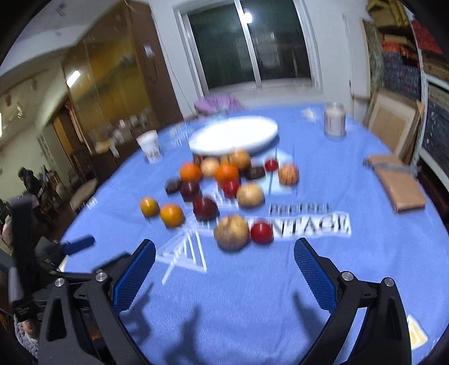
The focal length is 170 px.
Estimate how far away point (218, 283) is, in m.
0.184
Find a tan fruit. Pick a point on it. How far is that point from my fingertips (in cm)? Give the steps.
Where the fingertips would meet: at (227, 239), depth ≈ 12.9 cm
Tan fruit: at (231, 232), depth ≈ 20.4 cm
Forward = object depth - fingertip depth = 20.4 - 12.9 = 7.5 cm
Right of the fingertips ≈ 0.6 cm
Down from the fingertips ≈ 1.2 cm
Total distance = √(forward² + right² + down²) = √(7.5² + 0.6² + 1.2²) = 7.6 cm
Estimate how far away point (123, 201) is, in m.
0.383
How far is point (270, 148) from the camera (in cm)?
41.9
